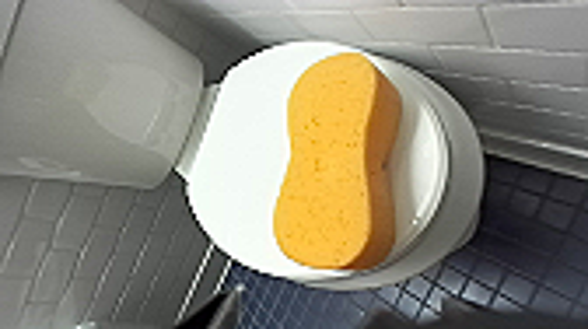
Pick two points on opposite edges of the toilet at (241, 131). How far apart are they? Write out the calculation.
Physical size ≈ 35.0 cm
Edge pixels: (218, 245), (257, 53)
Size in pixels = √((257 − 218)² + (245 − 53)²) = 196 px
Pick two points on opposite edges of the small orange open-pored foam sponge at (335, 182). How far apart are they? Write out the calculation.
Physical size ≈ 22.4 cm
Edge pixels: (331, 268), (343, 55)
Size in pixels = √((343 − 331)² + (268 − 55)²) = 213 px
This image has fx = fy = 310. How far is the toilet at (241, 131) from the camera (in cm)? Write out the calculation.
Depth = focal length × physical size / size in pixels = 310 × 35.0 / 196 = 55.4 cm
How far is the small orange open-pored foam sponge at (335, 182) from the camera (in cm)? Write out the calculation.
Depth = focal length × physical size / size in pixels = 310 × 22.4 / 213 = 32.6 cm
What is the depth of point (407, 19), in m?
0.365
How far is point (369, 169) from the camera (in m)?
0.298
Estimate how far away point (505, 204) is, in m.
0.642
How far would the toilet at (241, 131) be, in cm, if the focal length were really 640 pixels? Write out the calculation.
Depth = focal length × physical size / size in pixels = 640 × 35.0 / 196 = 114.3 cm
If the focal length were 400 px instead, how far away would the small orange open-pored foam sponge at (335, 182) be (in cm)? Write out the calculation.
Depth = focal length × physical size / size in pixels = 400 × 22.4 / 213 = 42.1 cm
